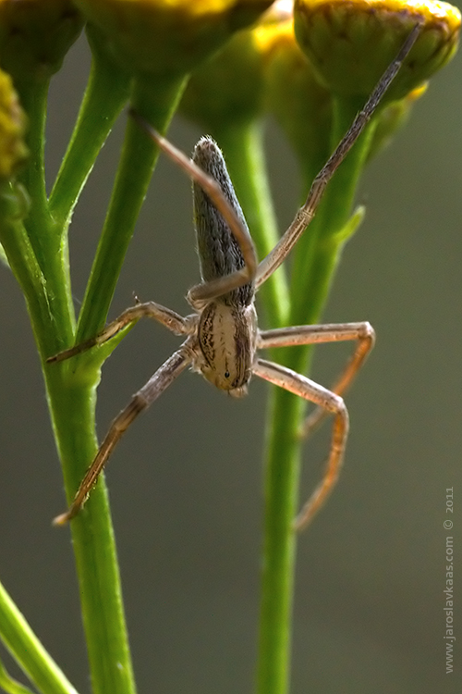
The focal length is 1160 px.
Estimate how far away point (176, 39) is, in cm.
3.5
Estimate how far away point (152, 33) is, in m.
0.034
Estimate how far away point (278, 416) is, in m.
0.045
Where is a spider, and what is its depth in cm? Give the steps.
Position in the image: (236, 310)
Opposite edges: (66, 521), (417, 25)
Span in pixels = sqrt((417 - 66)^2 + (521 - 25)^2) = 608 px
Actual span ≈ 2.4 cm
Distance = focal length * actual span / span in pixels = 1160 * 2.4 / 608 = 4.6 cm
